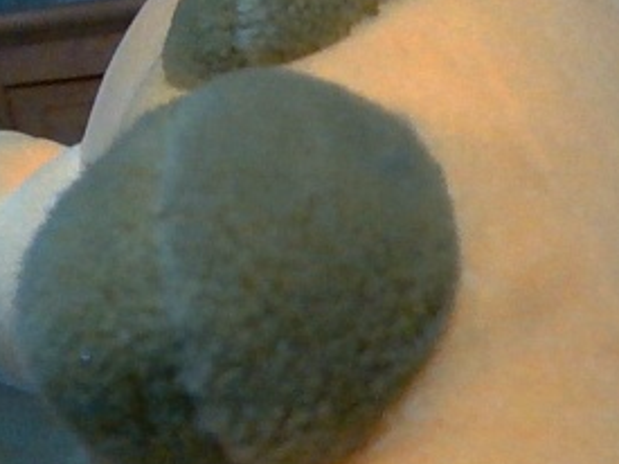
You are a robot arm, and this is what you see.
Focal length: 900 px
Q1. Is the point at (x=406, y=278) nearer than 100 mm to the camera or not? Return a boolean.
A1. true

Q2. How far are the plush toy at (x=527, y=375) and the point at (x=406, y=278) from each other? (Unit: mm)
A2. 16

Q3. how far away is the plush toy at (x=527, y=375) from the camera in this shot
(Unit: mm)
A3. 75

